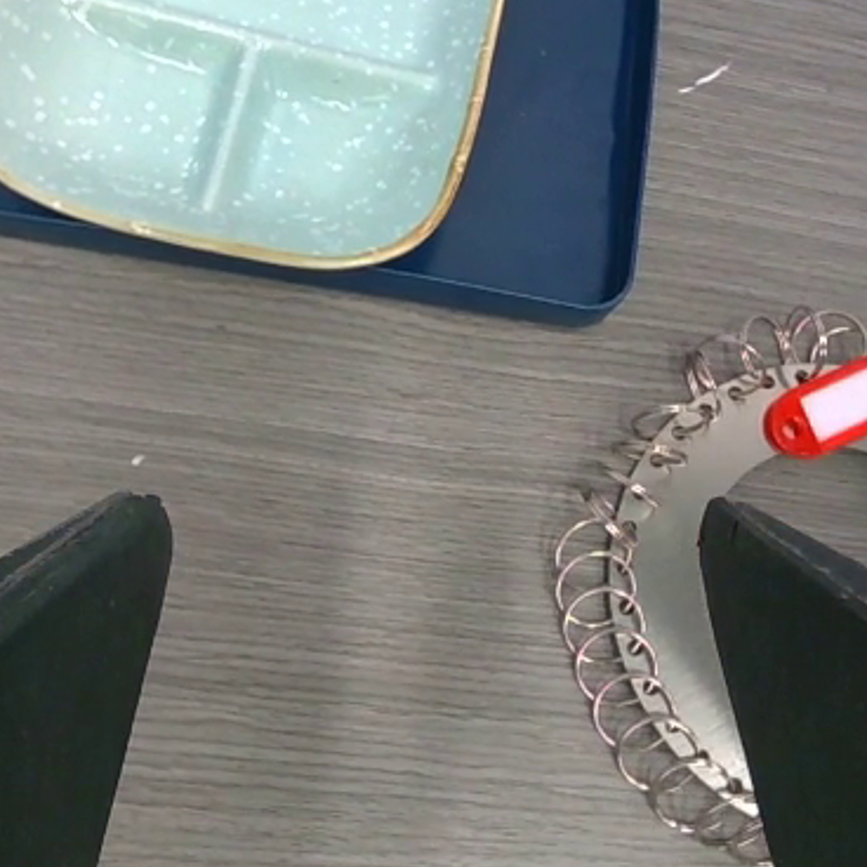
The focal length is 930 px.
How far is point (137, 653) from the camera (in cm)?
13.6
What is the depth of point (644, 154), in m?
0.284
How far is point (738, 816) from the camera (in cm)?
24.9
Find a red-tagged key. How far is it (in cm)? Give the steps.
Location: (863, 396)
Opposite edges: (824, 376), (854, 440)
Apparent size = √((854 - 824)² + (440 - 376)²) = 71 px
Actual size ≈ 2.1 cm
Distance = focal length × actual size / apparent size = 930 × 2.1 / 71 = 27.5 cm
